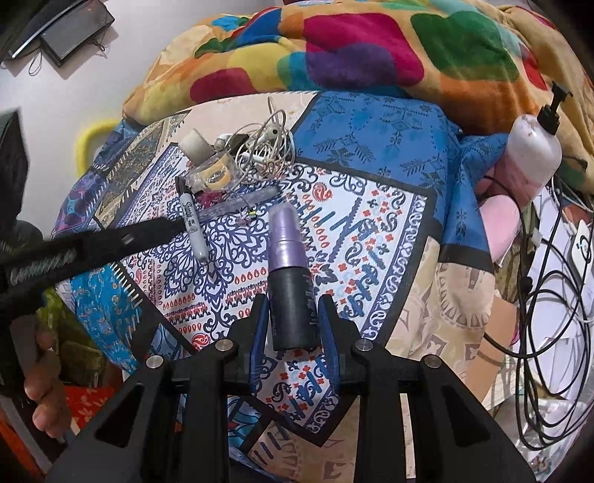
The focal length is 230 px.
Depth reading at pixel [311, 213] (cm)? A rough figure will do.

16

Depth reading at pixel [164, 305] (cm)? A rough figure will do.

17

Depth reading at pixel [236, 172] (cm)? A rough figure will do.

19

